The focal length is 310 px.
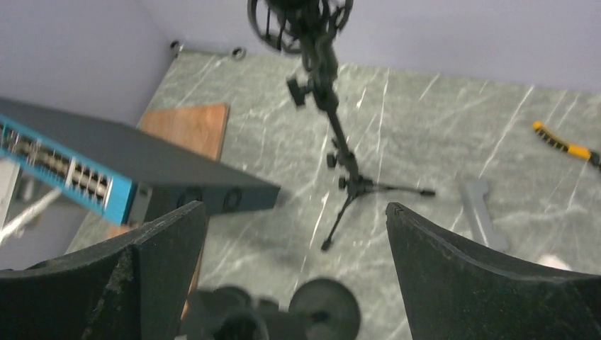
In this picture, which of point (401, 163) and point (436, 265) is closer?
point (436, 265)

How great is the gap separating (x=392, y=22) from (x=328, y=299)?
45.2cm

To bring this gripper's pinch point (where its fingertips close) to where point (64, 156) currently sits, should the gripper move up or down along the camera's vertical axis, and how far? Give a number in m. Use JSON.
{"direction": "up", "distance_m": 0.032}

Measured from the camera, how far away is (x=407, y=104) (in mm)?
559

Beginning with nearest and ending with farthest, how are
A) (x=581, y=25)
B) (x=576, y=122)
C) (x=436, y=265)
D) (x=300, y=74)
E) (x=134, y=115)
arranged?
1. (x=436, y=265)
2. (x=581, y=25)
3. (x=576, y=122)
4. (x=300, y=74)
5. (x=134, y=115)

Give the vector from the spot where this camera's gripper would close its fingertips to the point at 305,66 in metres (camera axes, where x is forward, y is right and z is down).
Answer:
(0.107, 0.005, -0.104)

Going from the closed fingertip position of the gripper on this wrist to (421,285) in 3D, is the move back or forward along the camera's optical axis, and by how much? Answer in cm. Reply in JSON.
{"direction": "back", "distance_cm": 4.6}

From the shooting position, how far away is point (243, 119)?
65.1 centimetres

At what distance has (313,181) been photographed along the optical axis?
0.56 metres

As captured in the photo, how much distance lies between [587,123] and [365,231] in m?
0.38

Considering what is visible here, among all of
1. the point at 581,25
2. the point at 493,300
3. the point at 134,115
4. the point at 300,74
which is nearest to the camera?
the point at 493,300

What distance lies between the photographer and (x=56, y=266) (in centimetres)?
7.2

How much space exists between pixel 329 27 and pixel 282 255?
37.9cm

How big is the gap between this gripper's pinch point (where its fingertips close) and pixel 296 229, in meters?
0.39

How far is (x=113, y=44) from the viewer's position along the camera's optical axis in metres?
0.68

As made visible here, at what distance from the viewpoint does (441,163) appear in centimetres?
50.3

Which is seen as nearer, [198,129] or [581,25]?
[581,25]

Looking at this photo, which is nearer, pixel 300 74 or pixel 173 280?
pixel 173 280

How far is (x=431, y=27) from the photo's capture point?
484 mm

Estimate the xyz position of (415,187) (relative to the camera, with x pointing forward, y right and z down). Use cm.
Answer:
(50.1, 17.9, 3.1)

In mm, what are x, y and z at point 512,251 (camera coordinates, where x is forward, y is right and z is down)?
(430, 292, 117)

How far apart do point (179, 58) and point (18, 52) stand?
0.32 m

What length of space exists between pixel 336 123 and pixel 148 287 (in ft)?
0.79

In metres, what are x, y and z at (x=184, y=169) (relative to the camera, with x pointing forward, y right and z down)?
(0.408, -0.161, 0.001)

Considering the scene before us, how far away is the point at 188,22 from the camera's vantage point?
711mm

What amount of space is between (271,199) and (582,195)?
0.46 meters

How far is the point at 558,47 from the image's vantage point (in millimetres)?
434
